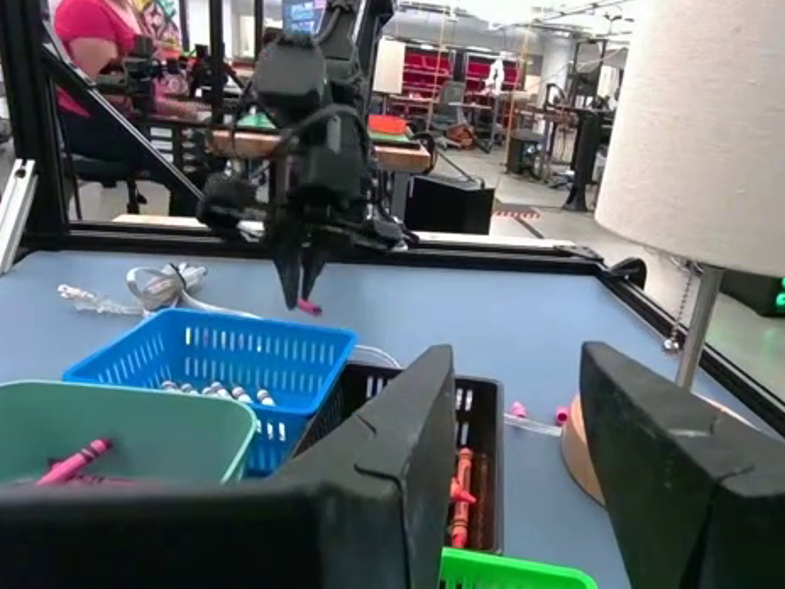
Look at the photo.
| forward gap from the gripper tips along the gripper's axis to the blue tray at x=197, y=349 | 291 mm |
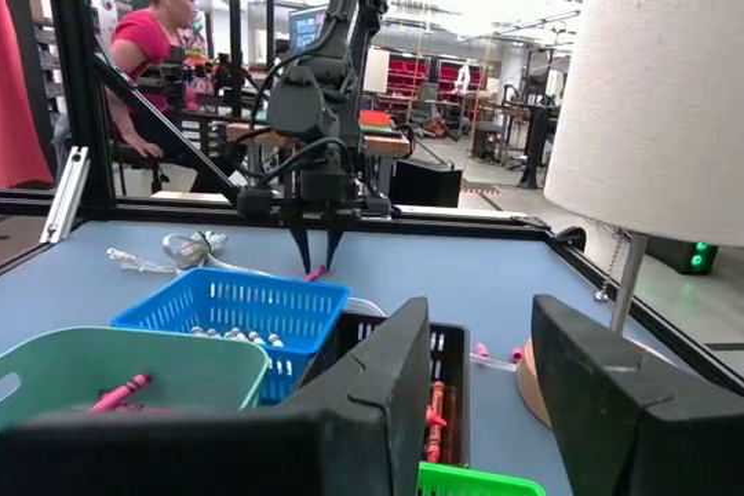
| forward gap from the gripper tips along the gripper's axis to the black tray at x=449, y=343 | 227 mm |
